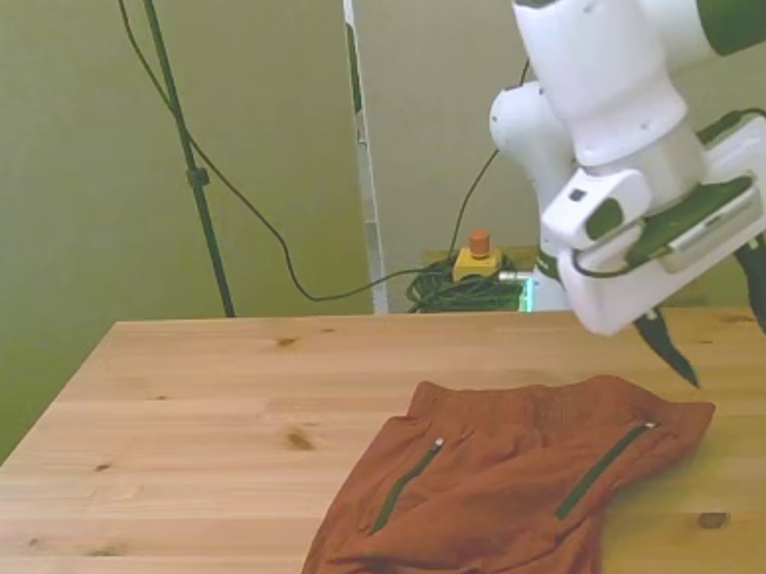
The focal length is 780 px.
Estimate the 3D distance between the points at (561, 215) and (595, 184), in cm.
3.4
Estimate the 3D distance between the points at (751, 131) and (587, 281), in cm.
17.3
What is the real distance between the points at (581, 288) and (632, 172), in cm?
9.2
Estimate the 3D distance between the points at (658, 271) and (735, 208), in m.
0.076
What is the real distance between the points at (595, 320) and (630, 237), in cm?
6.9
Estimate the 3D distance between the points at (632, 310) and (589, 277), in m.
0.051
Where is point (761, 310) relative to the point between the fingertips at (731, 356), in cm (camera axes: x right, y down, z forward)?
1.9, -3.8, -1.7
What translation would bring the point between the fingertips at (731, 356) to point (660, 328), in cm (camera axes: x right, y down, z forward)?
-7.2, -2.2, -4.1
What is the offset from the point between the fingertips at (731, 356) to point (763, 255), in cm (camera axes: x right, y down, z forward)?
1.2, -8.1, -4.0
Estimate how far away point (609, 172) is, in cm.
55.9
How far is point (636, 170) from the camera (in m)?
0.550
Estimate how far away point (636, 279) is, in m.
0.604
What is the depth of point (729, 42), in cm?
56.5
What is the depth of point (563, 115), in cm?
54.9
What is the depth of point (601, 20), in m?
0.504
